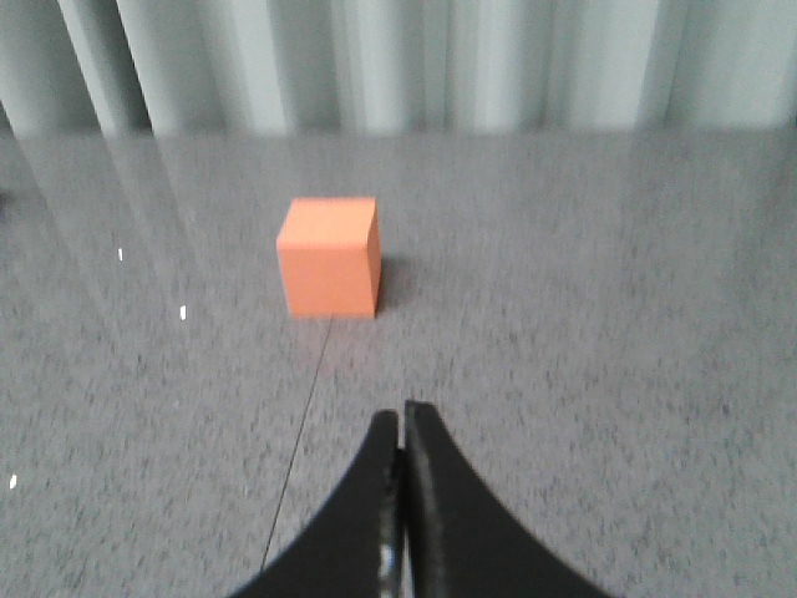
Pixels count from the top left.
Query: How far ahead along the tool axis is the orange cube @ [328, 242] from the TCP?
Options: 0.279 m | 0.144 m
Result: 0.279 m
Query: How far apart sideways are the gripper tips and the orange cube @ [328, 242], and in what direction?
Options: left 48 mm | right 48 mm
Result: left 48 mm
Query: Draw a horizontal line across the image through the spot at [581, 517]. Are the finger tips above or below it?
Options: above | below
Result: above
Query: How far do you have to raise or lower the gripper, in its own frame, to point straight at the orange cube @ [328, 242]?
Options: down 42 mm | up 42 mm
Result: down 42 mm
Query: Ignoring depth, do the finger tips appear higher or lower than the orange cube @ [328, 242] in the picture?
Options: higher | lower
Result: lower
